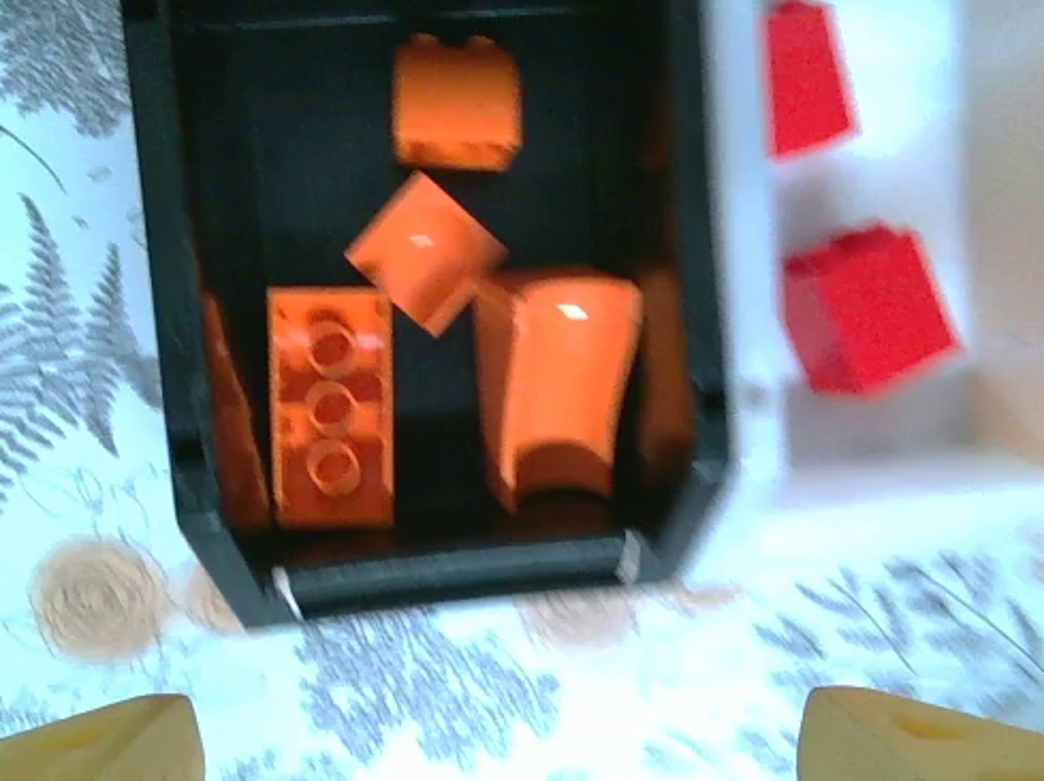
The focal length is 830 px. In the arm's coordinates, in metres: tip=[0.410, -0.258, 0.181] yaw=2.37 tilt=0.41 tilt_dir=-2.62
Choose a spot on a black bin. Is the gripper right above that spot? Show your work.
Black bin: at (436, 577)
Spot straight below the gripper: (441, 525)
Error right in the picture ≈ -0.002 m
Error up in the picture ≈ -0.012 m
Picture right, in the arm's axes = (cos(yaw), sin(yaw)) = (cos(2.37), sin(2.37)) = (-0.717, 0.697)
Picture up, in the arm's axes = (-sin(yaw), cos(yaw)) = (-0.697, -0.717)
Move = error right * picture right + error up * picture up = -0.002 * (-0.717, 0.697) + (-0.012) * (-0.697, -0.717) = (0.010, 0.007) m
Target = tip + move = (0.410, -0.258) + (0.010, 0.007) = (0.420, -0.251) m
Distance to move = sqrt(0.010^2 + 0.007^2) = 0.012 m
Lined up (within 0.02 m)? 0.012 < 0.02, so yes
